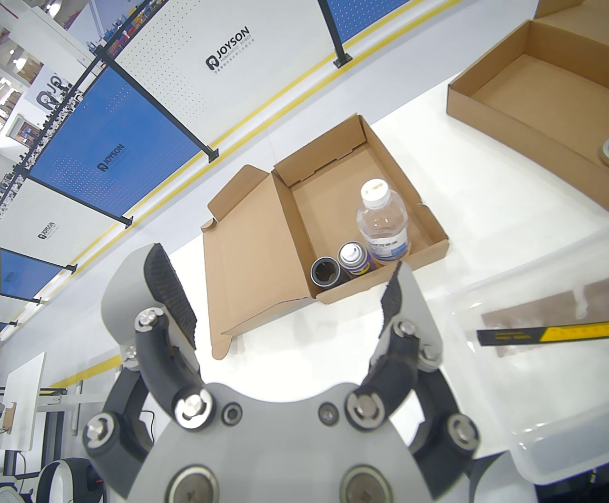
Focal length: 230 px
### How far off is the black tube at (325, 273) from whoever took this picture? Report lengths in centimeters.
Depth: 37.8 cm.

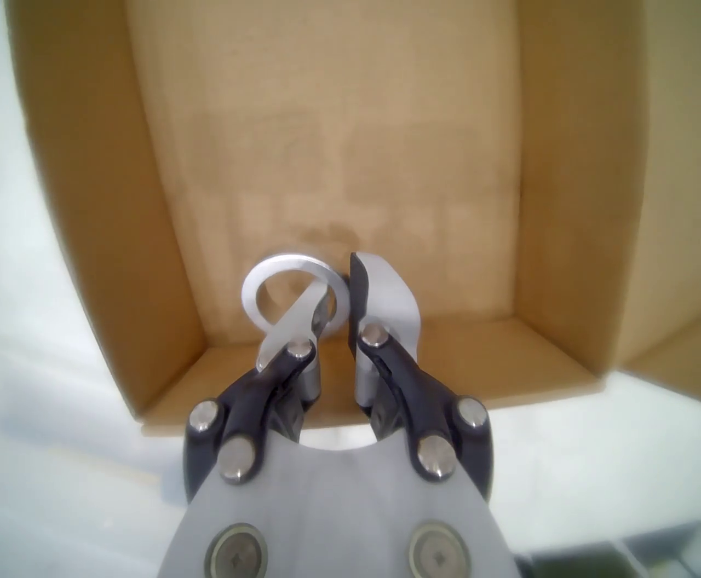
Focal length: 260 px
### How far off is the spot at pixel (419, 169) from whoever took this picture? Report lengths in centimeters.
Depth: 14.3 cm.

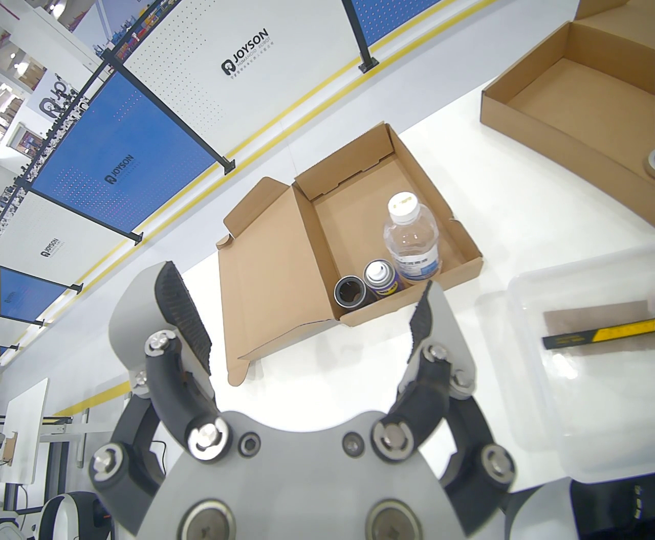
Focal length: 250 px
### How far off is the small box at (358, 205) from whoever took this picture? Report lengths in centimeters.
Depth: 49.7 cm.

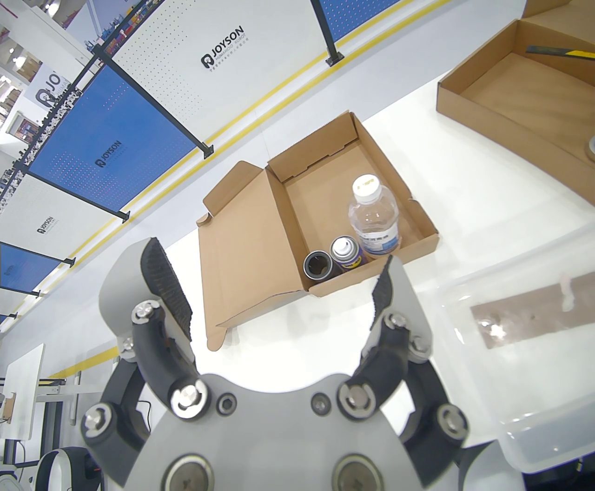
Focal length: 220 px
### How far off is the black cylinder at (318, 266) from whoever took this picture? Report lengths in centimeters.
Depth: 37.9 cm.

